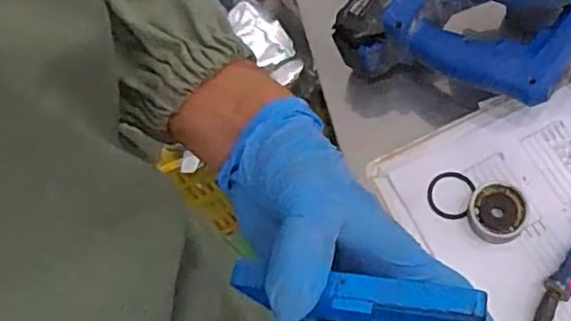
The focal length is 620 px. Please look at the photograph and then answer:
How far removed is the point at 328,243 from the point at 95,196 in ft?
0.396

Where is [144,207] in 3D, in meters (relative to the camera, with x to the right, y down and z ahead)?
(-0.069, 0.023, 0.338)

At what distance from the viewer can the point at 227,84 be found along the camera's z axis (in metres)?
0.339

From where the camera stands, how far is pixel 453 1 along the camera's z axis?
542 millimetres

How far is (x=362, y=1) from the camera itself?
20.94 inches

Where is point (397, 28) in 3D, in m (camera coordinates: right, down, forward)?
(0.096, -0.113, 0.521)

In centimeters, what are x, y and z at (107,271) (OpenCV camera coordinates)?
(-8.4, 5.3, 33.3)

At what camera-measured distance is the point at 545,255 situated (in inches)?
18.83

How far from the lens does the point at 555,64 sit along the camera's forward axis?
0.460 m

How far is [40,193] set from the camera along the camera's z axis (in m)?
0.290

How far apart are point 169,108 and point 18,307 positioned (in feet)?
0.379

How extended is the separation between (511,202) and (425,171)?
79 millimetres

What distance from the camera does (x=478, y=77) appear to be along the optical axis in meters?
0.499

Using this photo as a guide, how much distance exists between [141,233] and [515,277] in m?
0.291

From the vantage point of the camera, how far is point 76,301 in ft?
1.062

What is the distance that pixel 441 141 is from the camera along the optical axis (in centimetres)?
53.9
